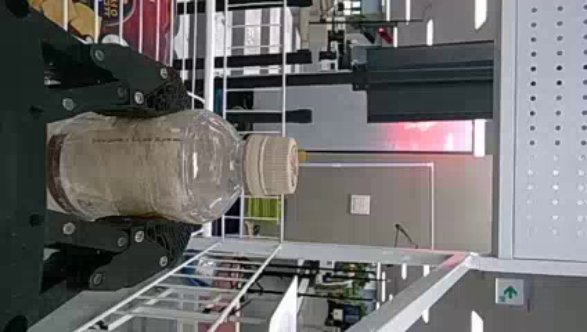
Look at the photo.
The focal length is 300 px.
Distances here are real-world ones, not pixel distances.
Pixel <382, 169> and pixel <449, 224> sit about 0.52 metres from each other.
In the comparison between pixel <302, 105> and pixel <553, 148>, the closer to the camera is pixel <553, 148>.
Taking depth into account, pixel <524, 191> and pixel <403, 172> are 1.64 metres apart.
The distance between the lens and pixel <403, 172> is 1.91 metres.
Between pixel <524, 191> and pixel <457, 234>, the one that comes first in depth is pixel <524, 191>.
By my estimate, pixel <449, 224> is 1.85 metres from the camera.
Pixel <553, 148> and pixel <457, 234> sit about 1.74 metres from each other.
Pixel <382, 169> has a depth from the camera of 1.94 metres.
